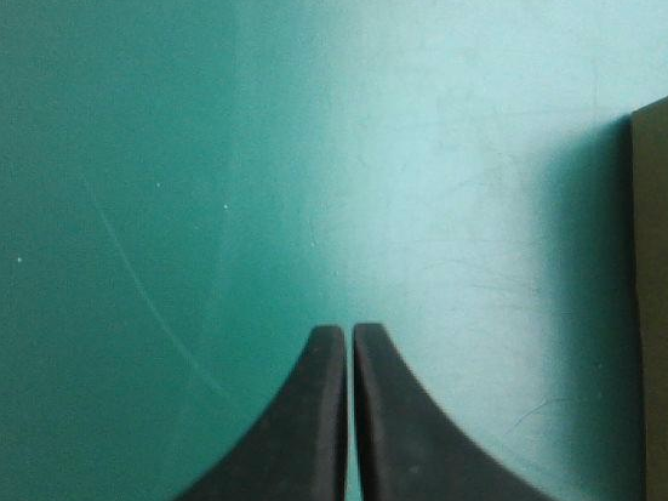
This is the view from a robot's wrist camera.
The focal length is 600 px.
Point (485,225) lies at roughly 0.259 m from the camera.
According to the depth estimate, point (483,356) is 0.258 m from the camera.
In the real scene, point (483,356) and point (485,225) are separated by 0.056 m, point to point.
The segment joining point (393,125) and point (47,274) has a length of 0.158 m.
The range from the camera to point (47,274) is 0.252 m.
